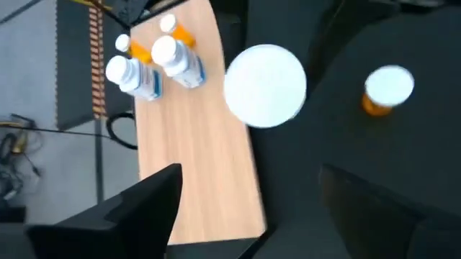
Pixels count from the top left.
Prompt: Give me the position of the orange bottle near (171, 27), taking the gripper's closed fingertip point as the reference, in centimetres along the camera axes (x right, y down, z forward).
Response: (-9.7, -16.9, 22.4)

